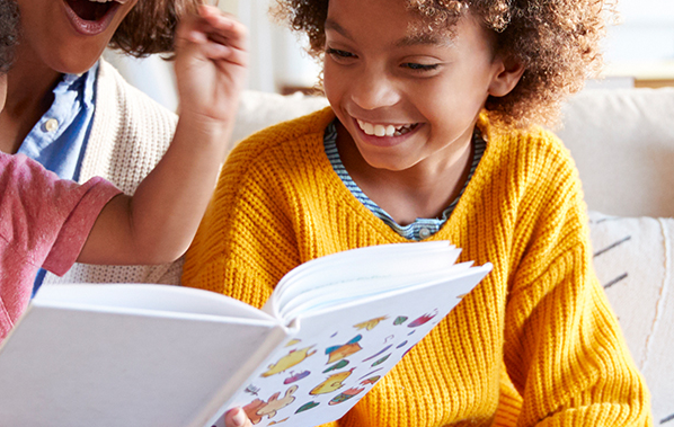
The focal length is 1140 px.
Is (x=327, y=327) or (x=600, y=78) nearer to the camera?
(x=327, y=327)

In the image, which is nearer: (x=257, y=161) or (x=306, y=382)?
(x=306, y=382)

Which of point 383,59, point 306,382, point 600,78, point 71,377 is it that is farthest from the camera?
point 600,78

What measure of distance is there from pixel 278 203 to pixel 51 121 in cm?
27

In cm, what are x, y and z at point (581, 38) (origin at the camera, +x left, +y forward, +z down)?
(-28, 131, -20)

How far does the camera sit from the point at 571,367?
50.8 inches

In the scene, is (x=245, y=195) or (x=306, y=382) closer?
(x=306, y=382)

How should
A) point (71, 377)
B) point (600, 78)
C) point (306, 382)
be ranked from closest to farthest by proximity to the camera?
point (71, 377), point (306, 382), point (600, 78)

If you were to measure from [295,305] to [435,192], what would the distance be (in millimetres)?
556

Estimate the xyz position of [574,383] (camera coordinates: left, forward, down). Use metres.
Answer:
(-0.26, 1.28, 0.18)

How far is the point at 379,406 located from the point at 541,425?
17cm

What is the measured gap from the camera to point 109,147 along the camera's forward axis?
4.31ft

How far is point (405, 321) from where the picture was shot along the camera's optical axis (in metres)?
0.96

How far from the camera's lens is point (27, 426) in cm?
79

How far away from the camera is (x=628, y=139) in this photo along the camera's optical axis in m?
1.70

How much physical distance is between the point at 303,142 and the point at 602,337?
1.31 ft

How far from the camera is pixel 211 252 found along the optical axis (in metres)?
1.24

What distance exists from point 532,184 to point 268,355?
0.62 metres

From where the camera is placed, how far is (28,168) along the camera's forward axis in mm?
1085

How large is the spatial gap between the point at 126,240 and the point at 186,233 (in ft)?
0.19

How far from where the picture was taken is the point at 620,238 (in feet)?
5.15

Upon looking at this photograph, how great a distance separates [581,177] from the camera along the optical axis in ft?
5.54

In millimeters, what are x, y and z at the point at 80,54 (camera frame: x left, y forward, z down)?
(269, 1176, -167)
